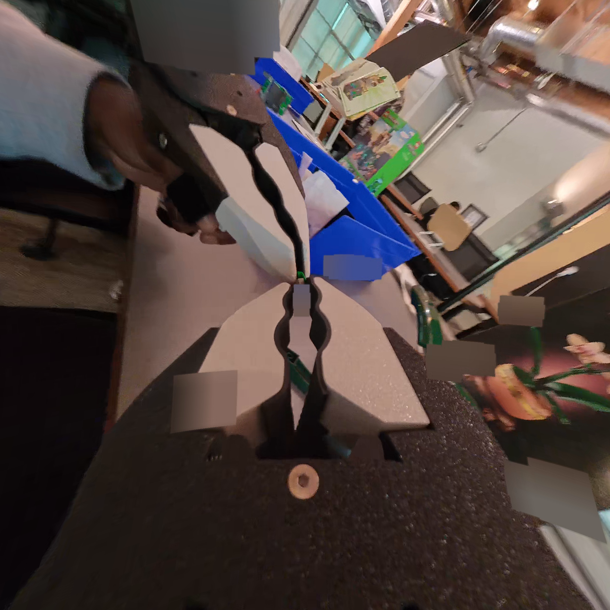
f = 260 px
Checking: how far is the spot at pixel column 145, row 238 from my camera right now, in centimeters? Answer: 21.2 cm
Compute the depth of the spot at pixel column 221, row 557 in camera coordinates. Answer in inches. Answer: 1.6 in
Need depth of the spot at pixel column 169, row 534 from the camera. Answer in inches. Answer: 1.7 in
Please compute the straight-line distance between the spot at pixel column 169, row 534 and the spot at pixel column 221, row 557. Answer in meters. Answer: 0.010 m
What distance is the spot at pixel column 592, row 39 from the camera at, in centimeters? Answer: 245.3 cm
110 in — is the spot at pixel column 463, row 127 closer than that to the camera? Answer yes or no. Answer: No
